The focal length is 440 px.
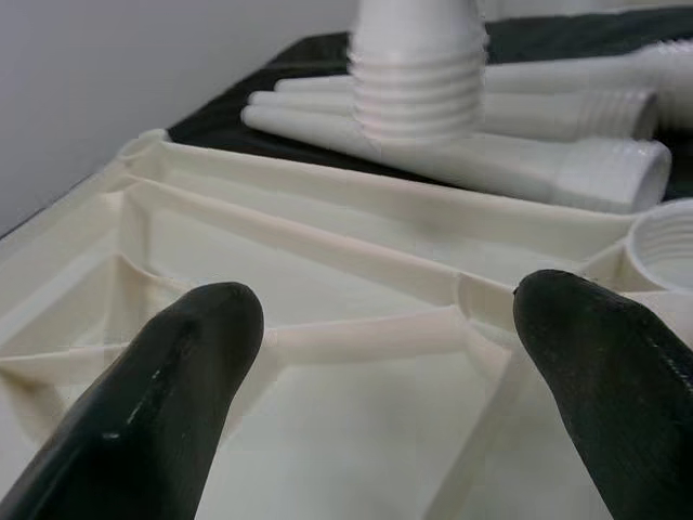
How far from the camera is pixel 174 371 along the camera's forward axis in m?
0.063

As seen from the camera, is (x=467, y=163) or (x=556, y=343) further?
(x=467, y=163)

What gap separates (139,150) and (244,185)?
0.164 m

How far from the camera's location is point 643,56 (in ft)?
0.775

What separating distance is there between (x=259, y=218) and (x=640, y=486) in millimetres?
237

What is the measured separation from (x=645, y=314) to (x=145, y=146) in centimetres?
44.4

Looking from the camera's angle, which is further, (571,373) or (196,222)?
(196,222)

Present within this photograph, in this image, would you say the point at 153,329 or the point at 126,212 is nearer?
the point at 153,329

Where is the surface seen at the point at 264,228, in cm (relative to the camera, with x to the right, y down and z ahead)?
(-5.2, -1.8, 26.4)

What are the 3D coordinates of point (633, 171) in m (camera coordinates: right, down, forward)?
(0.120, -0.037, 0.186)

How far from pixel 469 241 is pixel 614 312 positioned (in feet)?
0.442

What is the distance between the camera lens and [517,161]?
0.664 ft

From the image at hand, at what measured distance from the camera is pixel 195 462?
0.223 feet

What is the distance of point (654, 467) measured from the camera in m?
0.060

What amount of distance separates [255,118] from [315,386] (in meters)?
0.319

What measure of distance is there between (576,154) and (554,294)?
5.17 inches

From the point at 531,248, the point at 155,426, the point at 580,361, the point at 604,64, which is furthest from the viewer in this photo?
the point at 604,64

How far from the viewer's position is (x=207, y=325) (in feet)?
0.249

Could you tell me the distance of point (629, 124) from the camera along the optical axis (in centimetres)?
23.9

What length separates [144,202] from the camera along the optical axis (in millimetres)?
369

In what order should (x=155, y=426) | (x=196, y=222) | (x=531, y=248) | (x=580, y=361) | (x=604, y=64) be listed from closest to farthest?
(x=155, y=426), (x=580, y=361), (x=531, y=248), (x=604, y=64), (x=196, y=222)

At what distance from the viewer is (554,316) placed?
88mm

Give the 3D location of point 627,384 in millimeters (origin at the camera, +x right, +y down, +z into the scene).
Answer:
(41, 19, 66)
